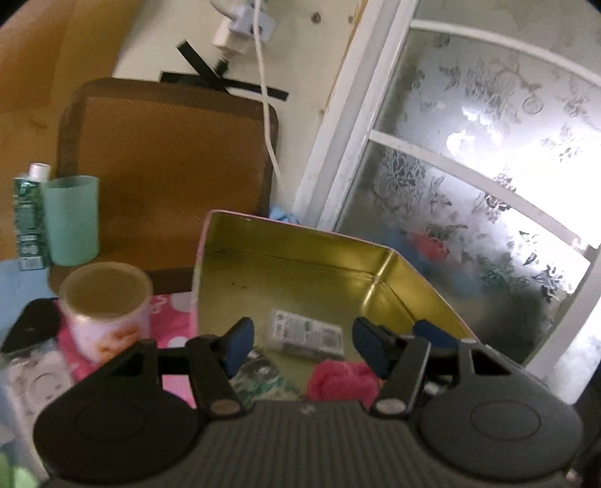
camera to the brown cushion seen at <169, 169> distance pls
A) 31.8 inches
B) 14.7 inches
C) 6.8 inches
B)
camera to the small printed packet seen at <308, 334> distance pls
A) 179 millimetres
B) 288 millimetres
B)
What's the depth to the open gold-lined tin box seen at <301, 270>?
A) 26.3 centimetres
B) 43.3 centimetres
B)
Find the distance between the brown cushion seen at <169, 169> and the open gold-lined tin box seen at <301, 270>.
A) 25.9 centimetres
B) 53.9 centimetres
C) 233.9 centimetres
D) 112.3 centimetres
A)
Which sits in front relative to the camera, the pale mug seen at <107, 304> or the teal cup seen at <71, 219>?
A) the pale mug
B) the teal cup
A)
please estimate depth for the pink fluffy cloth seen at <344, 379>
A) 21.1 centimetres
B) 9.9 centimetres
A)
